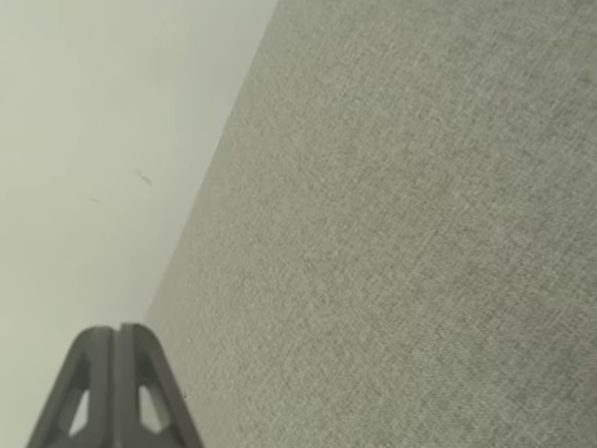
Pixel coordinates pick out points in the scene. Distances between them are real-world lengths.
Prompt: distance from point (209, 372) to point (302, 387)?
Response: 9.4 cm

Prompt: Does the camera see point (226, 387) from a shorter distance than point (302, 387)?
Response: No

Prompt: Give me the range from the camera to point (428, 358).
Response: 21.6 cm

